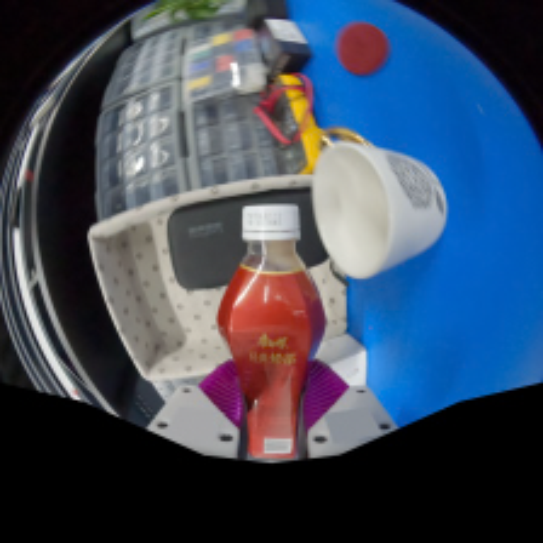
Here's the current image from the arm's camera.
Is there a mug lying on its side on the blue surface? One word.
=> Yes
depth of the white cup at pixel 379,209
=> Looks like 12.4 cm.
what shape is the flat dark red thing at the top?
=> It's round, like a disc.
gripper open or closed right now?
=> It's closed around a bottle of red drink.
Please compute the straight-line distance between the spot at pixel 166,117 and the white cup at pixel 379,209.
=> About 37.5 cm apart.
